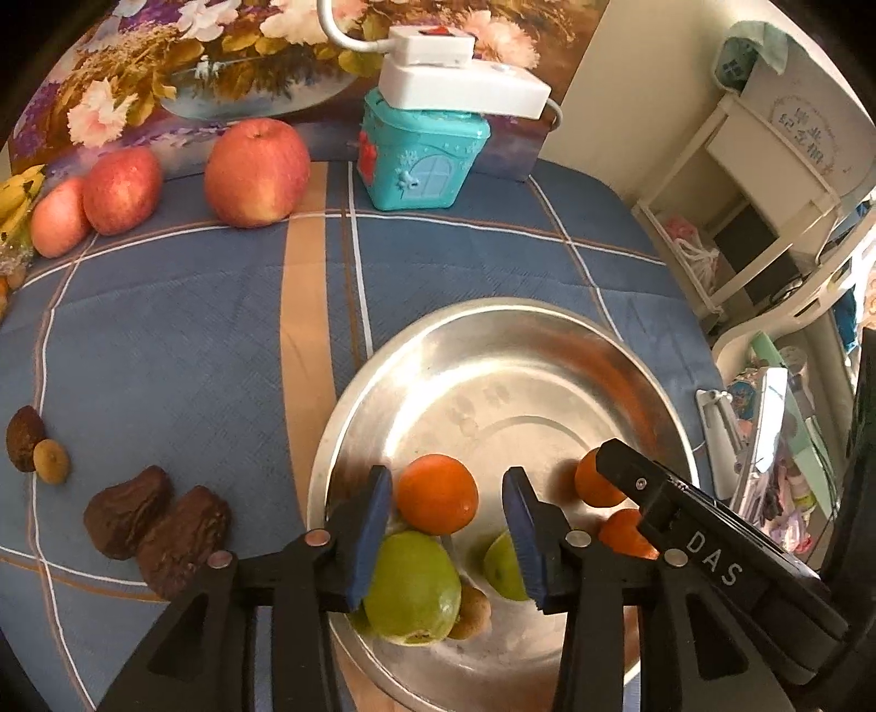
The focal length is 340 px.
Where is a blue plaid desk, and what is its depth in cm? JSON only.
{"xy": [164, 339], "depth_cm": 13.8}
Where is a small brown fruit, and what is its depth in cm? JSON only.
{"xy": [471, 610], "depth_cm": 12.1}
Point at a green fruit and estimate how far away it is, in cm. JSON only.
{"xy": [413, 586], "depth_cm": 10.6}
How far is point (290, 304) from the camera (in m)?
0.169
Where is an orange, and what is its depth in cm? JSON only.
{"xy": [436, 492], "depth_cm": 13.2}
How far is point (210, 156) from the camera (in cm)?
13.9
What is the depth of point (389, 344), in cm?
14.9
